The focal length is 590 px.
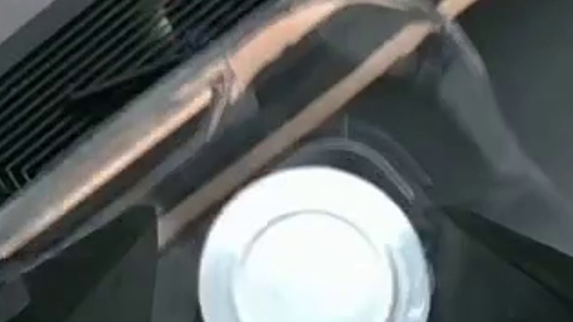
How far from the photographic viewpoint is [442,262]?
0.337ft

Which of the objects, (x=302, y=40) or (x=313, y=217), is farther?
(x=302, y=40)

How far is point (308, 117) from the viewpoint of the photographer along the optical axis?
22.9 cm

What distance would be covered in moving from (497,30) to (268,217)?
0.172m

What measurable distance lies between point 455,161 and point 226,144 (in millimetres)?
86

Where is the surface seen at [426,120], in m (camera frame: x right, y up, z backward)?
(0.053, 0.016, -0.229)

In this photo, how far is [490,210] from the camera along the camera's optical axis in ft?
0.734

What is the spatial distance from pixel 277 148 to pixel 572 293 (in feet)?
0.528

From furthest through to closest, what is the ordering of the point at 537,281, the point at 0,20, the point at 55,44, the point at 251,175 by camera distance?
the point at 0,20 > the point at 55,44 > the point at 251,175 > the point at 537,281

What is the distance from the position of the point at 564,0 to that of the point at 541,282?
19.0cm

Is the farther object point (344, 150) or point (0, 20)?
point (0, 20)

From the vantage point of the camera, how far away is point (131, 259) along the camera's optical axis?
86 mm

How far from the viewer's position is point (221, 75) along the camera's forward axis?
0.133m

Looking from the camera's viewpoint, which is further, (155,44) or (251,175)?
(155,44)

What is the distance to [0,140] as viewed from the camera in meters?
0.583

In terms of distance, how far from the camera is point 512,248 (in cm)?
8.7

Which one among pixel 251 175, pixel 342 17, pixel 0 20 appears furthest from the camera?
pixel 0 20

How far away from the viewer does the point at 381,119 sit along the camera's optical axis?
231 mm

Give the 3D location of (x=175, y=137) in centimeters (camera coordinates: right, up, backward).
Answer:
(-2.6, 0.6, -13.6)

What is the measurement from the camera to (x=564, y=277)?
3.07 inches

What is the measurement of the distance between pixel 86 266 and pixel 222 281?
0.077 ft

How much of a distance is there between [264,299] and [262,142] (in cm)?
13.8

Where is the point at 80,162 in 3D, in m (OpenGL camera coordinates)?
(-0.047, 0.000, -0.132)
